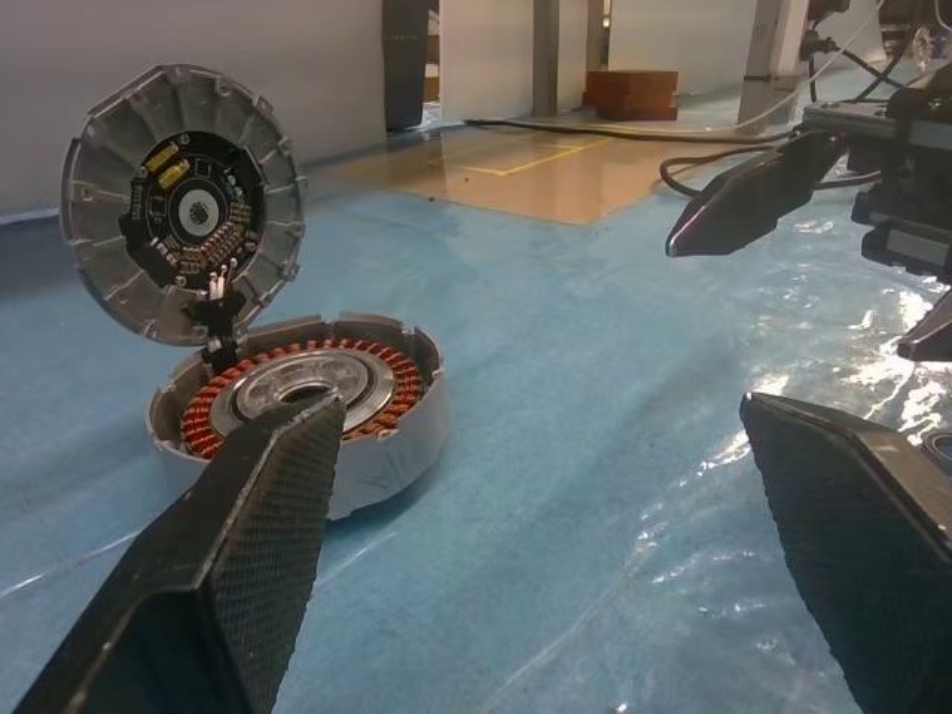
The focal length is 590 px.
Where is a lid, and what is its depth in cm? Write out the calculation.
Location: (183, 186)
Endpoints: (75, 250), (294, 161)
Apparent size = √((294 - 75)² + (250 - 161)²) = 236 px
True size ≈ 8.0 cm
Distance = focal length × true size / apparent size = 590 × 8.0 / 236 = 20.0 cm
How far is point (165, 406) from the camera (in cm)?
18.8
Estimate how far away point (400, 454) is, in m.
0.176
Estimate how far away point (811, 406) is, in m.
0.087
